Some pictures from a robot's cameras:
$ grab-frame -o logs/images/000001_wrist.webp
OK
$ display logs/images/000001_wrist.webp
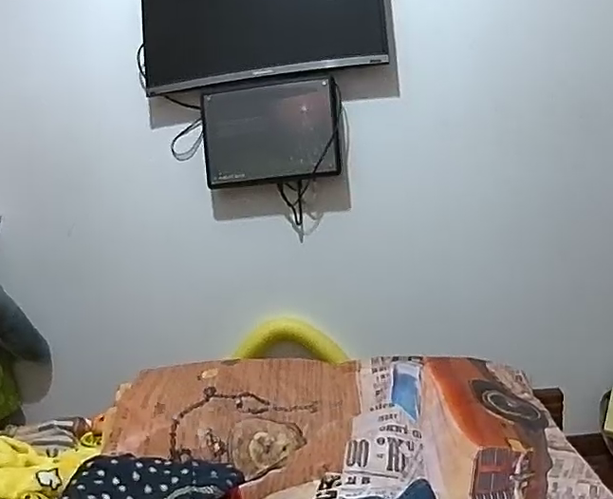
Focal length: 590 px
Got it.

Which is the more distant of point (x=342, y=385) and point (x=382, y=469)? point (x=342, y=385)
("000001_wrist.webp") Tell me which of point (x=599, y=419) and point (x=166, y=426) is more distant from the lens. point (x=599, y=419)
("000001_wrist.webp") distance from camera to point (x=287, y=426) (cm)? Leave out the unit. 91.7
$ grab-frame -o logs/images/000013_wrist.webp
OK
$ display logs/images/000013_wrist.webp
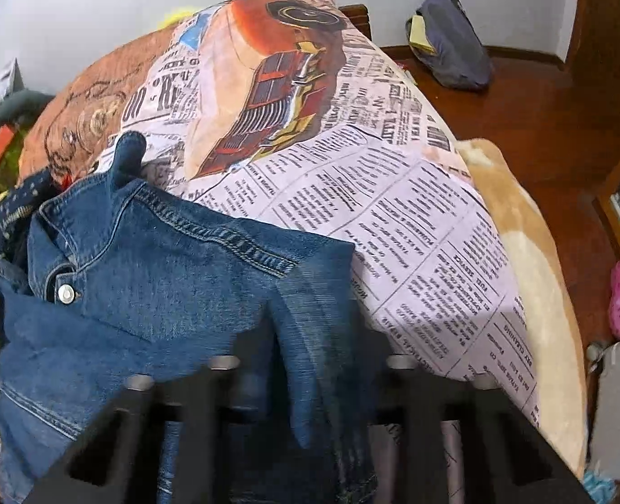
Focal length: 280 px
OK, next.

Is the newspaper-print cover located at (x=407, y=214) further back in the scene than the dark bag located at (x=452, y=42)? no
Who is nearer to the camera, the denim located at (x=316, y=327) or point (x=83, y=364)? denim located at (x=316, y=327)
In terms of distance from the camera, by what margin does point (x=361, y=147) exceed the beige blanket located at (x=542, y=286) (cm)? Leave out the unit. 7.2
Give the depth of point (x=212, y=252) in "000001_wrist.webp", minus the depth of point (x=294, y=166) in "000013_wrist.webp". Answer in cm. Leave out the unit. 159.9
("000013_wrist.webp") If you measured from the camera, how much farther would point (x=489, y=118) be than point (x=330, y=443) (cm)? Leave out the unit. 74.9
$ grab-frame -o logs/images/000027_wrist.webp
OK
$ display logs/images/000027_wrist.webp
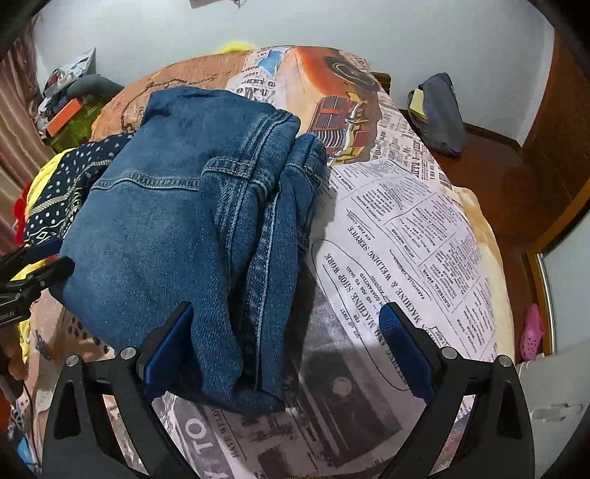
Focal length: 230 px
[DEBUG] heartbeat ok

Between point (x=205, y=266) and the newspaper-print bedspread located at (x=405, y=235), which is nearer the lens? point (x=205, y=266)
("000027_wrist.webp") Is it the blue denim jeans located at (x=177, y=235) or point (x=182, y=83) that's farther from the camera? point (x=182, y=83)
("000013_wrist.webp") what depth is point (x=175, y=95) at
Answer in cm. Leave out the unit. 28.8
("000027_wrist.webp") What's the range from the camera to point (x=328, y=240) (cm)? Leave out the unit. 18.1
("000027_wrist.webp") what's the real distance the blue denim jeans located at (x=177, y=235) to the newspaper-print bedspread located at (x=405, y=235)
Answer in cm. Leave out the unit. 16.7
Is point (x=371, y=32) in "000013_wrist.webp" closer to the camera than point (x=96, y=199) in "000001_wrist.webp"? yes
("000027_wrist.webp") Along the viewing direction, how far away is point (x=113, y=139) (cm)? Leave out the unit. 28.2
